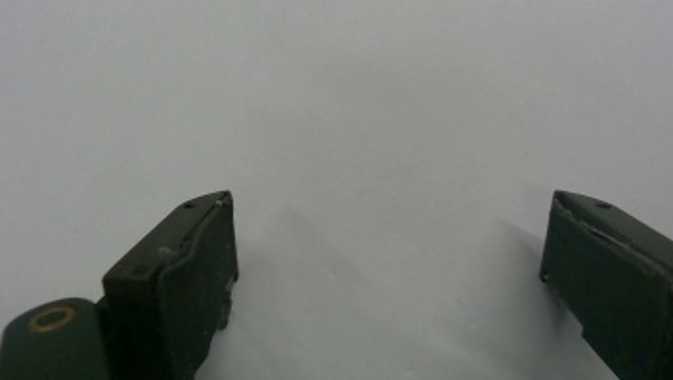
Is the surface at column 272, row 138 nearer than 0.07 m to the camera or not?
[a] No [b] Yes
[a] No
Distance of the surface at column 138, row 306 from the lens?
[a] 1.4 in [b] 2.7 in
[b] 2.7 in
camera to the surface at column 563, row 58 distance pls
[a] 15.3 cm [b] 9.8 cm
[a] 15.3 cm
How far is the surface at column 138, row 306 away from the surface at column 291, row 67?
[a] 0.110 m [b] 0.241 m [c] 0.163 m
[a] 0.110 m
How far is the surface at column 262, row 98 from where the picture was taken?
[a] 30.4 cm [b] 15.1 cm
[b] 15.1 cm
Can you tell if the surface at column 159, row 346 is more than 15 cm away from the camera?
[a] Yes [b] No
[b] No
